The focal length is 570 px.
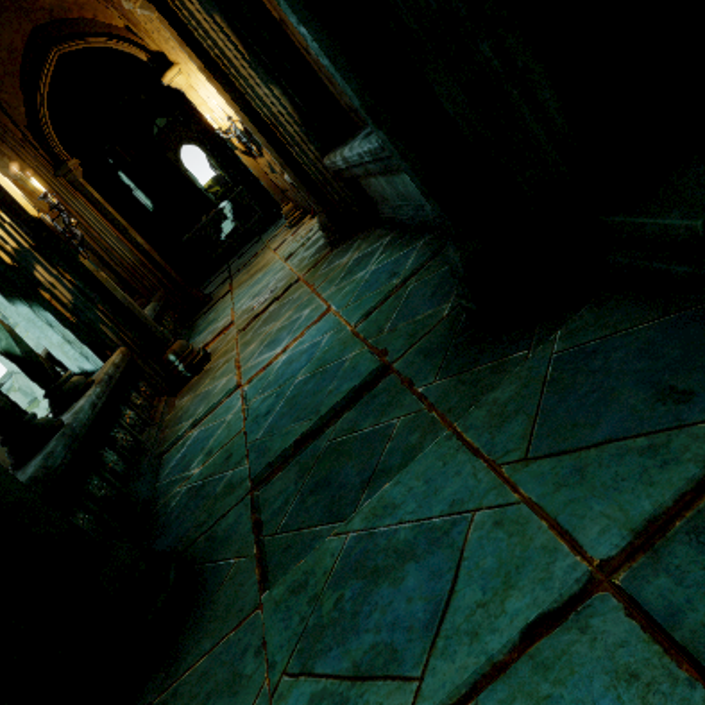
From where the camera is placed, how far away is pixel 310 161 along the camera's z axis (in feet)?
19.8

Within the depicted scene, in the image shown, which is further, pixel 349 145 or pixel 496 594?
pixel 349 145

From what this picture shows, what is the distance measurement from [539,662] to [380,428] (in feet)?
4.78

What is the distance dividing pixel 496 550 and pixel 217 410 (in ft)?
11.4

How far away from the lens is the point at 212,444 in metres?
4.15

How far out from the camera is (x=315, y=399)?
131 inches

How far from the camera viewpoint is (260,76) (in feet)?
18.4

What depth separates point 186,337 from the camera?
9018 millimetres

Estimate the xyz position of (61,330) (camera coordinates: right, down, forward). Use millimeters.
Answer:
(-2821, -220, 5515)

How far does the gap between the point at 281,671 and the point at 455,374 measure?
52.9 inches

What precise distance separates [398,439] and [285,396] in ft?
4.48

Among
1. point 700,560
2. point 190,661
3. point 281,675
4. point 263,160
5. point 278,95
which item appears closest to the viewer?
point 700,560

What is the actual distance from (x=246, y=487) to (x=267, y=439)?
1.06ft

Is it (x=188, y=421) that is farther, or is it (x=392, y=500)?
(x=188, y=421)

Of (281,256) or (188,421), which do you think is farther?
(281,256)

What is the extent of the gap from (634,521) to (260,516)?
190cm

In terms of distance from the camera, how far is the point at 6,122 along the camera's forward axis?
8.78 metres

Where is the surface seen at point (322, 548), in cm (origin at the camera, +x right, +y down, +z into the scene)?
(-11, 73, 216)

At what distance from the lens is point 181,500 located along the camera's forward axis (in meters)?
3.71

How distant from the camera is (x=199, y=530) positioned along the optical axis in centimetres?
316

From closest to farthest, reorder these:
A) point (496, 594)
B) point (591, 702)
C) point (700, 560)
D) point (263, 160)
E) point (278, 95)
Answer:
point (591, 702)
point (700, 560)
point (496, 594)
point (278, 95)
point (263, 160)

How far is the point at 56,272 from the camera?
228 inches

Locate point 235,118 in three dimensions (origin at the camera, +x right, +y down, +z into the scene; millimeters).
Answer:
(-1957, -3893, 9438)
